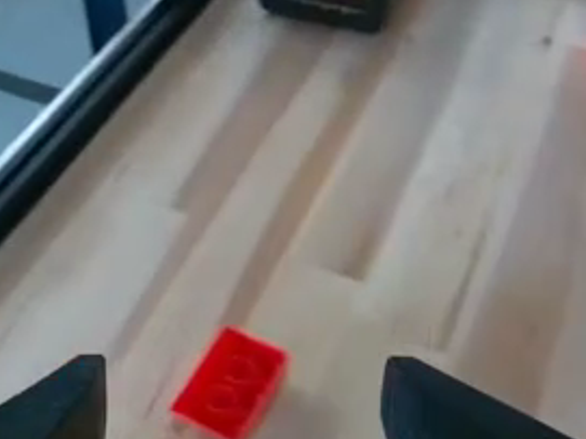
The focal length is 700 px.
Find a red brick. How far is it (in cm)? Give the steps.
Pixel: (232, 388)
Opposite edges: (205, 430), (258, 338)
Span in the image = sqrt((258 - 205)**2 + (430 - 338)**2) = 106 px
True span ~ 4.7 cm
Depth = focal length * true span / span in the image = 700 * 4.7 / 106 = 31.0 cm
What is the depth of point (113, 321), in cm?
34.5
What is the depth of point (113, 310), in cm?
34.8
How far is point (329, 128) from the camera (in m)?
0.42
